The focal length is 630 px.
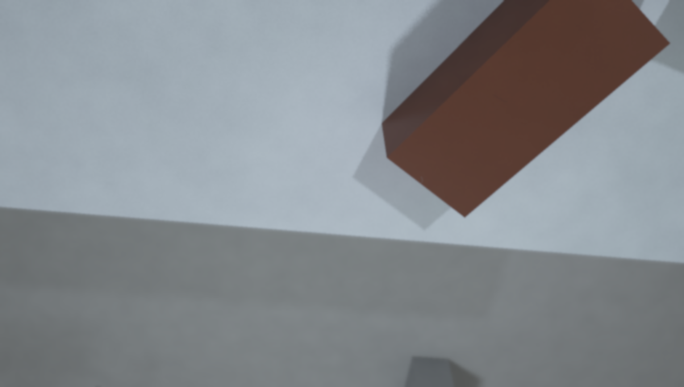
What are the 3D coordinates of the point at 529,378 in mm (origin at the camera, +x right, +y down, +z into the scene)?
(511, 504, 1729)

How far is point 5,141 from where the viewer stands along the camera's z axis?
0.276m

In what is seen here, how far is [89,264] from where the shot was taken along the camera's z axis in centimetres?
148.4

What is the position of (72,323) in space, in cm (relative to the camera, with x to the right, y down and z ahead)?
(-67.5, 32.6, 158.8)

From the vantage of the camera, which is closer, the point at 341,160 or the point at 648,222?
the point at 341,160

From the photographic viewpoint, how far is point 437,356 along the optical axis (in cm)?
167.6

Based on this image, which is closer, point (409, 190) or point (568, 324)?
point (409, 190)

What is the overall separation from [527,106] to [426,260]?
127.7 cm

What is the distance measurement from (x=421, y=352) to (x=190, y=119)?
4.890 ft

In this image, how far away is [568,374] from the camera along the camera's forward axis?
1723 millimetres

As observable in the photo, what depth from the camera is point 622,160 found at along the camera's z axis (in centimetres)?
28.7

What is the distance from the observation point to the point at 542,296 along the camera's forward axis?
156.4 centimetres

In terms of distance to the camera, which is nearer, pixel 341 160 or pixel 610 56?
pixel 610 56

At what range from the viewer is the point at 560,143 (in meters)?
0.282

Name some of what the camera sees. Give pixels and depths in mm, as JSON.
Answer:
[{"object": "block", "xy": [515, 92], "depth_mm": 235}]

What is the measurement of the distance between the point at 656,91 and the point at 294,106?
6.03 inches

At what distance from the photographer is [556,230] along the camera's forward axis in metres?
0.308

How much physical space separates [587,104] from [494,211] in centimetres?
7.8
